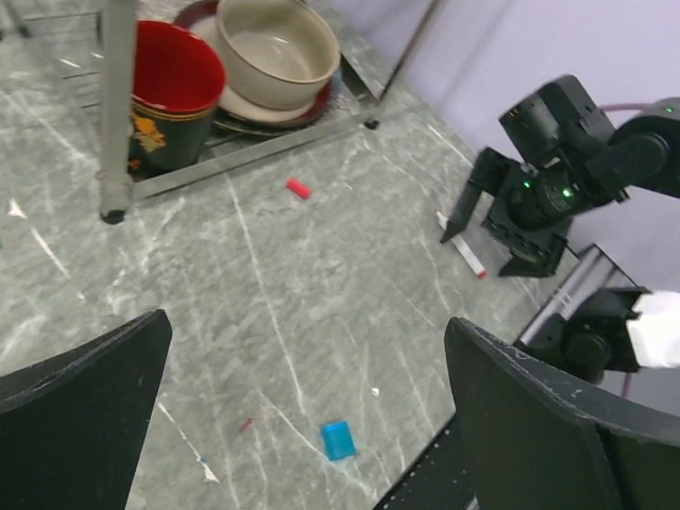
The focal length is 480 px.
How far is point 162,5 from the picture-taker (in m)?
0.584

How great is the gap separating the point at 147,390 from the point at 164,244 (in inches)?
14.52

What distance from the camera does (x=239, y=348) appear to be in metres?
0.451

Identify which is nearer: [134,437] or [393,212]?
[134,437]

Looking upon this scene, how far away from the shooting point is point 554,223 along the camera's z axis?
1.606 ft

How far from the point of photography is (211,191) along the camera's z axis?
0.531 metres

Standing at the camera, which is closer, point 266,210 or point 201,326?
point 201,326

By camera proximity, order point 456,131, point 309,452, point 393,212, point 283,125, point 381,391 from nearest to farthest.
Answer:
point 309,452, point 381,391, point 283,125, point 393,212, point 456,131

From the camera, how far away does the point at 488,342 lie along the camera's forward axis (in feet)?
0.383

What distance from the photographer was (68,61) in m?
0.533

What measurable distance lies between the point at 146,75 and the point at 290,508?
1.369 ft

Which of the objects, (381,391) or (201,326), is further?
(381,391)

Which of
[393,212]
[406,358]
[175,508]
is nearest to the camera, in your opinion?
[175,508]

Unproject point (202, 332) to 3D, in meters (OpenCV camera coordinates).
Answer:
(-0.129, 0.073, 0.444)

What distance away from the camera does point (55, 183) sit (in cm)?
46.2

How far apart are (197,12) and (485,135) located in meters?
0.480

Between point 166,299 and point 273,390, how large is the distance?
133mm

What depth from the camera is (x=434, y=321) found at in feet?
1.843

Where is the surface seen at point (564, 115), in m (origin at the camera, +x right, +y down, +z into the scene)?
(0.195, -0.121, 0.424)

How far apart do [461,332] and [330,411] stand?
0.350m

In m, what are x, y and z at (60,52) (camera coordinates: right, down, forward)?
(-0.316, -0.230, 0.535)

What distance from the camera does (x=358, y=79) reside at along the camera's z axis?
671 millimetres

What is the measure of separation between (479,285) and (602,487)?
0.575 meters
